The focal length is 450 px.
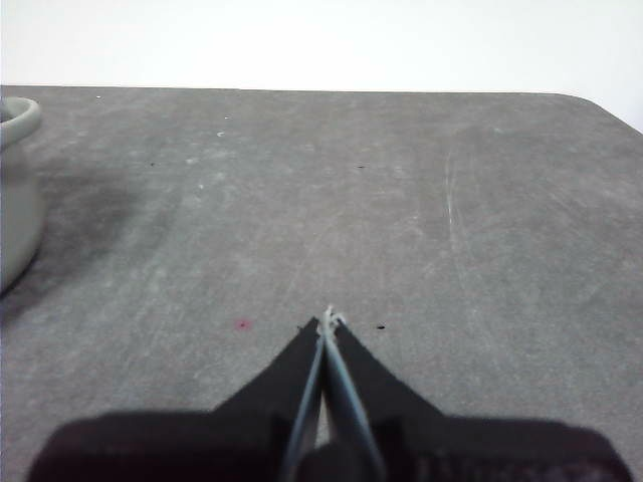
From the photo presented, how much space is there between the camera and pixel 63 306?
301 millimetres

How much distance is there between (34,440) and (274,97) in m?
0.57

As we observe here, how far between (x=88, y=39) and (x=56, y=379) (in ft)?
1.97

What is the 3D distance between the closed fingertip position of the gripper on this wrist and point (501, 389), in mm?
166

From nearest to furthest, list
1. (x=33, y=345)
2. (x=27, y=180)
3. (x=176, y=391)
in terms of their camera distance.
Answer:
(x=176, y=391) < (x=33, y=345) < (x=27, y=180)

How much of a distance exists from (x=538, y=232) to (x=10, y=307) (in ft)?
1.32

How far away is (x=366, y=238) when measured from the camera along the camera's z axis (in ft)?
1.24

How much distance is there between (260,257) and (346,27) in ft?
1.51

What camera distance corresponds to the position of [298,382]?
90 millimetres

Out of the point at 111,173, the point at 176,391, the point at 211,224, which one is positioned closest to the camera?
the point at 176,391

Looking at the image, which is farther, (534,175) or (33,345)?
(534,175)

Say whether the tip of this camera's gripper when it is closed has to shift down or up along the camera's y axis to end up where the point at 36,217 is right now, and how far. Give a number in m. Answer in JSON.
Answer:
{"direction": "up", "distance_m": 0.041}

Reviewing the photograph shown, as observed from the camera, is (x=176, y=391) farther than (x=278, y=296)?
No

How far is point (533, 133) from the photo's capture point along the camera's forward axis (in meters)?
0.59

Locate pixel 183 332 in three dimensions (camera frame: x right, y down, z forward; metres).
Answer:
(-0.092, 0.059, 0.285)

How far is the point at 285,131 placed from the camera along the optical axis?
1.895 ft

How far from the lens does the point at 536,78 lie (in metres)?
0.71

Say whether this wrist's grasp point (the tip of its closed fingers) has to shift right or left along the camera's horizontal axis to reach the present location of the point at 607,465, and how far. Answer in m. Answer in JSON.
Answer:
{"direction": "right", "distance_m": 0.034}

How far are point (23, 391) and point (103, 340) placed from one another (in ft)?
0.15

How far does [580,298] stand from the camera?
320 mm

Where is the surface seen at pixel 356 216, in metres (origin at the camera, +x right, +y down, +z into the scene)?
(0.024, -0.021, 0.407)

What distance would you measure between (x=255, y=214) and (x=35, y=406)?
21.9 centimetres

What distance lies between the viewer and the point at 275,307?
1.004ft

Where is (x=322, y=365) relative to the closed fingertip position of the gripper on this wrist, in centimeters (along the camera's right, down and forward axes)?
(-0.2, 0.6, -2.0)

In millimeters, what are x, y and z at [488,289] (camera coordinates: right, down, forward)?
(115, 36, 327)

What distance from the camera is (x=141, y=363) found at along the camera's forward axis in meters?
0.26

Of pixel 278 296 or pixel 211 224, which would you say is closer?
pixel 278 296
